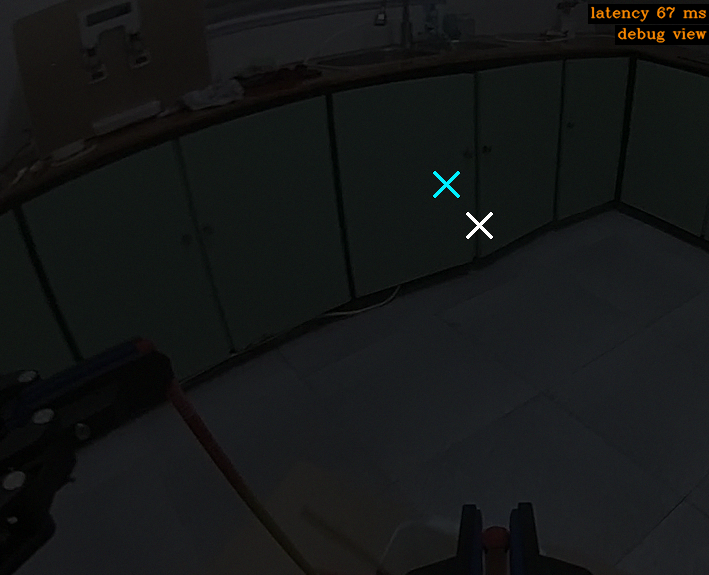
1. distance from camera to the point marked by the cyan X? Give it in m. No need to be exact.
1.8 meters
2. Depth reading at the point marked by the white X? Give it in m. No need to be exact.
1.9 meters
